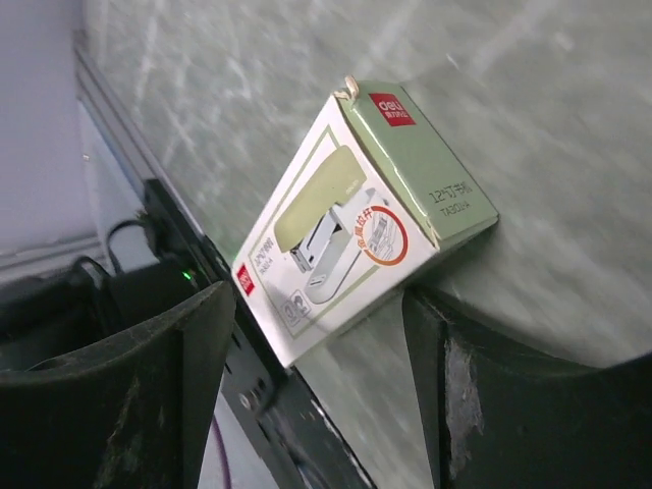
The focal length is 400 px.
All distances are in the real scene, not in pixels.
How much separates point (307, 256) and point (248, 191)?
103 mm

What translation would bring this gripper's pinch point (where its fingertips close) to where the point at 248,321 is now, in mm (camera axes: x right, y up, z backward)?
(-53, -35, -112)

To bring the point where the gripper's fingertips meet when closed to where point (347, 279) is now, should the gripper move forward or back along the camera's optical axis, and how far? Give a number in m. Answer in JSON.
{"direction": "back", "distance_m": 0.025}

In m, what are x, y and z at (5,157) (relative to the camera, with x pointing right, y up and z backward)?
(-0.361, 0.093, -0.436)

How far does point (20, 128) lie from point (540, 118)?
51.0 cm

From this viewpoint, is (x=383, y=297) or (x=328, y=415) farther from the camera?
(x=328, y=415)

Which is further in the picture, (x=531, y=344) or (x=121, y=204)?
(x=121, y=204)

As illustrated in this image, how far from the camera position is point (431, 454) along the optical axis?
0.11 m

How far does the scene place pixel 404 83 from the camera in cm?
13.0

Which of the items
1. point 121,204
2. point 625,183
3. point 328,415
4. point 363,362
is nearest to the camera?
point 625,183

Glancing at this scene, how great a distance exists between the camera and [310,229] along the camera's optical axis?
0.13 metres

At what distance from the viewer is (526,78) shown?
0.338 ft

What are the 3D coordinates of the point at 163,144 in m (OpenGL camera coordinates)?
(-0.129, 0.074, -0.302)

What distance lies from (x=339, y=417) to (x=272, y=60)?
183 millimetres

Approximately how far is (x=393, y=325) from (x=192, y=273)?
0.594 feet

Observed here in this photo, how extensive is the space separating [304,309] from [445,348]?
0.218 feet

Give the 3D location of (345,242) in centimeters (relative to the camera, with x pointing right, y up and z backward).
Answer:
(0.4, 0.0, -12.0)

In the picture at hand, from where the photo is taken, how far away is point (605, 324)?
10.5cm

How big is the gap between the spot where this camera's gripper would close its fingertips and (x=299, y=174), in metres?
0.04

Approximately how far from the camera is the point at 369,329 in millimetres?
178

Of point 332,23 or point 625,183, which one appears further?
point 332,23

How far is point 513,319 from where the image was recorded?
0.12 metres

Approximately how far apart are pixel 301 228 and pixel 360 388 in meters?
0.10

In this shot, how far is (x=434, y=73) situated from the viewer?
122mm

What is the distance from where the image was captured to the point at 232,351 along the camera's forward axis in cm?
27.5

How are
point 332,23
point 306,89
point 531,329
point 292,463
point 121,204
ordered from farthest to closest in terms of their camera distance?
point 121,204 > point 292,463 > point 306,89 > point 332,23 > point 531,329

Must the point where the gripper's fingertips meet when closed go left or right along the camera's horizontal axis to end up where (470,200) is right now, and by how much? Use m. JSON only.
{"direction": "right", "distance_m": 0.042}
